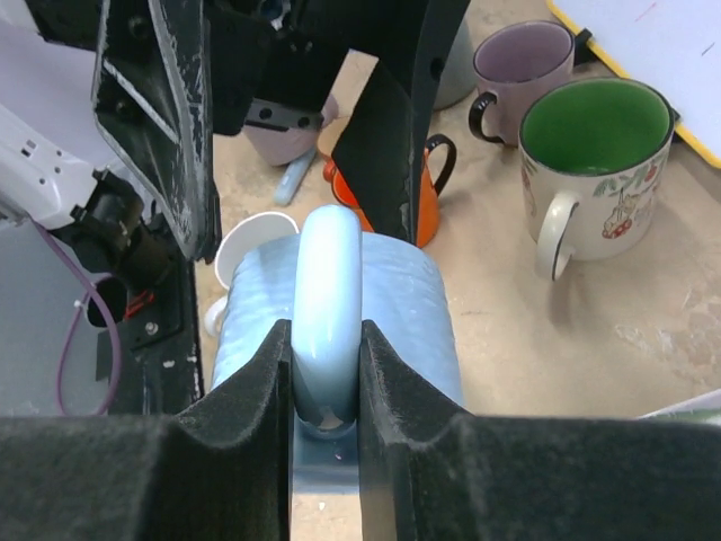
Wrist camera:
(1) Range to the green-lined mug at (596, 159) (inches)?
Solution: 16.4 inches
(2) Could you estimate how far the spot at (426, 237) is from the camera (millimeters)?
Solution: 484 millimeters
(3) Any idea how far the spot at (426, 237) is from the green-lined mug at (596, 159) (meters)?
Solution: 0.159 meters
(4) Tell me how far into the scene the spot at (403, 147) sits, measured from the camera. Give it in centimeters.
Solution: 19.9 centimeters
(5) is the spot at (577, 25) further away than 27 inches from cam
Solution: no
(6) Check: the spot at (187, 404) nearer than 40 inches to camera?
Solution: yes
